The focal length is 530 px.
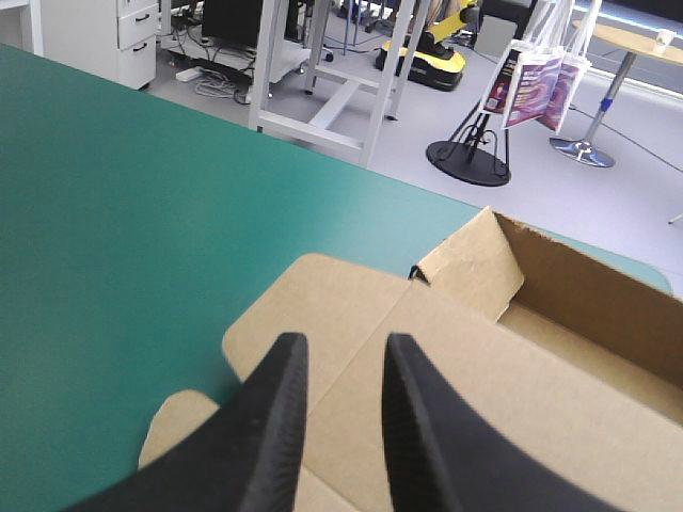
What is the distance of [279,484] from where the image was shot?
78 millimetres

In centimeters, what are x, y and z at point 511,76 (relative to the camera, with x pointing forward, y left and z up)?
(226.5, -73.1, 66.2)

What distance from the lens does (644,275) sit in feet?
2.38

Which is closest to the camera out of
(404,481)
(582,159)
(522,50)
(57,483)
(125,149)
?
(404,481)

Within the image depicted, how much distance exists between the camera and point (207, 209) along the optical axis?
637 mm

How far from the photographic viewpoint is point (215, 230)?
0.61m

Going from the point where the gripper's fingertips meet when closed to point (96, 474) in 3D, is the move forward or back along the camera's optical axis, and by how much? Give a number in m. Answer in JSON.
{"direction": "forward", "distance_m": 0.236}

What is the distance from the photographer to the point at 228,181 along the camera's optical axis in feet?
2.29

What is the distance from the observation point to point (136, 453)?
1.229 ft

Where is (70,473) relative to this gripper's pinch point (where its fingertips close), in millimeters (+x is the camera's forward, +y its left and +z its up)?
(233, 181, -130)

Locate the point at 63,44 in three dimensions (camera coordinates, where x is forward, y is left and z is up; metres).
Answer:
(2.300, 1.196, 0.809)

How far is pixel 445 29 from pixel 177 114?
325.4cm

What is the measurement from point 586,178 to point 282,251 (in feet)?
8.96

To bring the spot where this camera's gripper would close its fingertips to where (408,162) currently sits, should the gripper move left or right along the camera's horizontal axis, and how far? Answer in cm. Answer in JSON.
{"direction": "right", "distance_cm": 33.2}

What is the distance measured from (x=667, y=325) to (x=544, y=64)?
6.546ft

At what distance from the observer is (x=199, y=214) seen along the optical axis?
625mm

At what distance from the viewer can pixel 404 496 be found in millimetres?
93

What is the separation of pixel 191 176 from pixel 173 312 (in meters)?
0.25

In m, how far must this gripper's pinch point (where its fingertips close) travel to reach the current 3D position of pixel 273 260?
0.47

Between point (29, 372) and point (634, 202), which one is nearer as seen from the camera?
point (29, 372)

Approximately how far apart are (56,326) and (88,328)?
0.03m

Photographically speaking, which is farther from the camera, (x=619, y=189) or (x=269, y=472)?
(x=619, y=189)

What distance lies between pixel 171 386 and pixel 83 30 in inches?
90.38

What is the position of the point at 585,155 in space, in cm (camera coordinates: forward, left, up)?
(317.2, -146.2, 45.5)

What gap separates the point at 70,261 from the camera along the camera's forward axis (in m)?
0.52

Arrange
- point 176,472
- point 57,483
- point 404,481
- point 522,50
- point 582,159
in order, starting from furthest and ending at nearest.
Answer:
point 582,159 > point 522,50 > point 57,483 > point 404,481 > point 176,472

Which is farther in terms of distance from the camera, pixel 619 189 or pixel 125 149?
pixel 619 189
